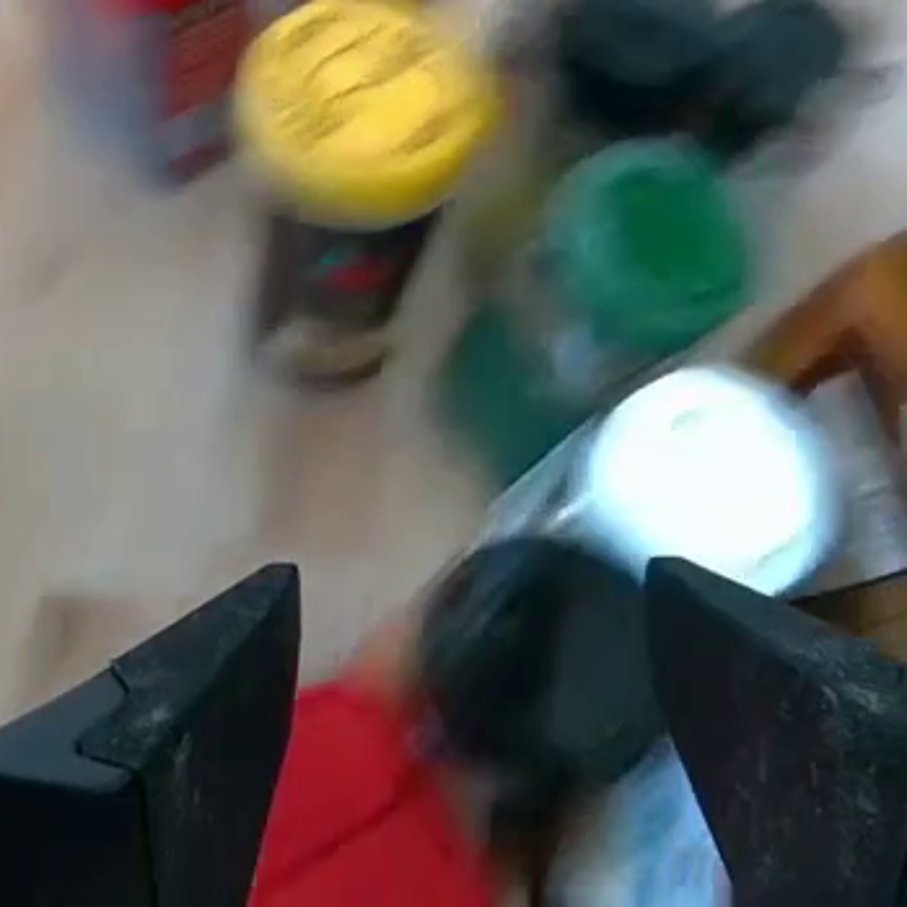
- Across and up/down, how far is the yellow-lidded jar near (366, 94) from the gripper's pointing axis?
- Left 1.4 centimetres; up 6.5 centimetres.
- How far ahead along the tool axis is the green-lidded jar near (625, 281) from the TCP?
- About 7.0 centimetres.
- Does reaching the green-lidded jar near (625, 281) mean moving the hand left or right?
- Right.
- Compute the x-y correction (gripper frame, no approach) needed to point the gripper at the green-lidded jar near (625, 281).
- Right 3.7 centimetres; up 3.0 centimetres.
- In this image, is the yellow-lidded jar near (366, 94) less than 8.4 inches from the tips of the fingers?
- Yep.
